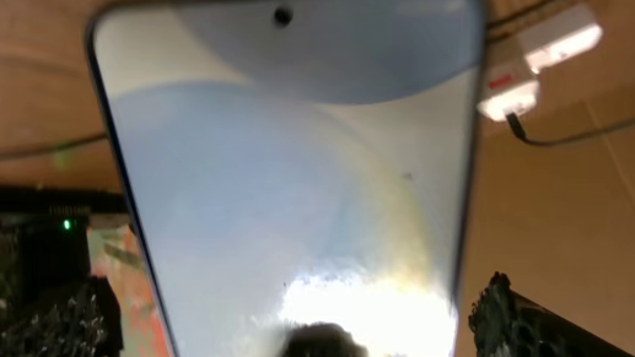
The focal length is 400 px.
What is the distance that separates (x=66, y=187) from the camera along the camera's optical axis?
1.284ft

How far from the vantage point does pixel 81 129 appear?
0.955 ft

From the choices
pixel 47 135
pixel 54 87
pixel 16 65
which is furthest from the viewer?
pixel 47 135

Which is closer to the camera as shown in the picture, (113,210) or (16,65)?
(16,65)

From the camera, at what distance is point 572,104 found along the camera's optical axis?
67.2cm

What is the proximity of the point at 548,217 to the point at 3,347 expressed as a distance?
75.1 centimetres

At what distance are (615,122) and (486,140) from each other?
18.7 centimetres

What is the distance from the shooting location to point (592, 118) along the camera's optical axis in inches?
26.00

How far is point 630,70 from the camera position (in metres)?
0.570

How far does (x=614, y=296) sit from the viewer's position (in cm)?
62.9

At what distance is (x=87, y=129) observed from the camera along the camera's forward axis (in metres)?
0.293

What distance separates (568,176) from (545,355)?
0.698 meters

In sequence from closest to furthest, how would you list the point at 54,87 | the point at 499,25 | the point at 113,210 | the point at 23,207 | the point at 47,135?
the point at 54,87, the point at 47,135, the point at 499,25, the point at 23,207, the point at 113,210

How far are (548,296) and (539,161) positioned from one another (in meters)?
0.220

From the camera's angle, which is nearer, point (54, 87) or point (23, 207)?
point (54, 87)

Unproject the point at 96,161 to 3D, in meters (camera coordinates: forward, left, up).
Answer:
(0.351, 0.202, 0.016)

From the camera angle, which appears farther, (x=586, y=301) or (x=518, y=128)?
(x=586, y=301)

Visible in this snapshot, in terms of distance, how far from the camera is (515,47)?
0.342 metres

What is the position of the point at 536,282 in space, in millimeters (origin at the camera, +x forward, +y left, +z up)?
(677, -356, -170)

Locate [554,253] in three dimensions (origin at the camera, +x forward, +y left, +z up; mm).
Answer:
(670, -383, -121)

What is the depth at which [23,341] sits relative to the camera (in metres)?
0.068

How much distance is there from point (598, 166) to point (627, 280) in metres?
0.175
